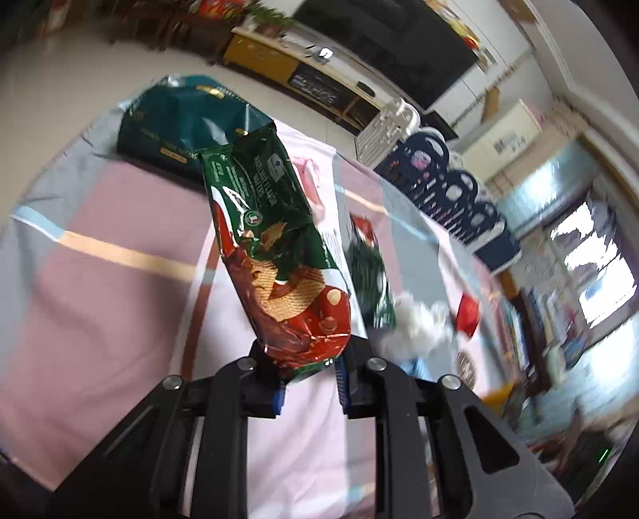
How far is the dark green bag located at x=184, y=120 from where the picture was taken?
I'd estimate 0.179 meters.
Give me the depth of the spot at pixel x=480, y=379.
The spot at pixel x=480, y=379 sits about 0.343 meters away.
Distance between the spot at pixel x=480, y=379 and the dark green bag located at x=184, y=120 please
Best guess: 0.596 meters.
